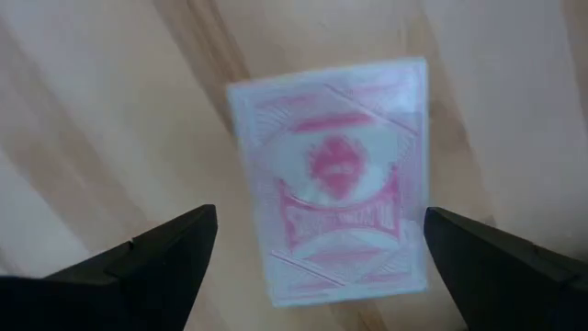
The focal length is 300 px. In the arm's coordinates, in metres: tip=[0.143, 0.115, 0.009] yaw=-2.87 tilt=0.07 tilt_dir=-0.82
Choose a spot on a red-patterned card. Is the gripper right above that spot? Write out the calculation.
Red-patterned card: pixel (333, 179)
Spot straight below the gripper: (323, 210)
Gap right in the image ≈ 0.003 m
Gap up in the image ≈ 0.013 m
Image right, in the arm's axes = (cos(yaw), sin(yaw)) = (cos(-2.87), sin(-2.87)) = (-0.963, -0.268)
Image up, in the arm's axes = (-sin(yaw), cos(yaw)) = (0.268, -0.963)
Move = gap right · image right + gap up · image up = 0.003 · (-0.963, -0.268) + 0.013 · (0.268, -0.963) = (0.001, -0.013) m
Goal = tip + move = (0.143, 0.115) + (0.001, -0.013) = (0.144, 0.102) m
Length of the move = √(0.001² + (-0.013)²) = 0.013 m
Lined up (within 0.02 m)? 0.013 < 0.02, so yes
